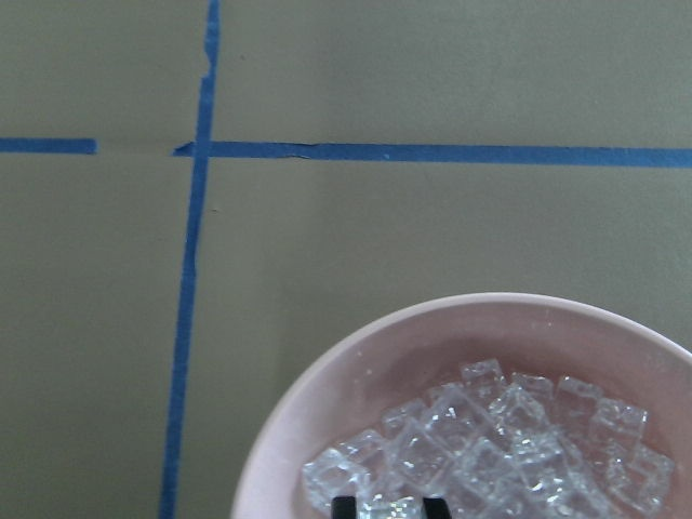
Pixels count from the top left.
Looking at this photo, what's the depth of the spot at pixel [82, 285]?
~12.4 inches

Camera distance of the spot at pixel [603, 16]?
~11.0 inches

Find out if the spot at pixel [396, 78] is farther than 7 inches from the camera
yes

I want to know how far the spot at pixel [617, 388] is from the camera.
~8.7 inches

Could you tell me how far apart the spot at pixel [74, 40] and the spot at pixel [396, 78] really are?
~8.6 inches

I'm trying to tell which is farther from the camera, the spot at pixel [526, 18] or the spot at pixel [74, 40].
the spot at pixel [74, 40]

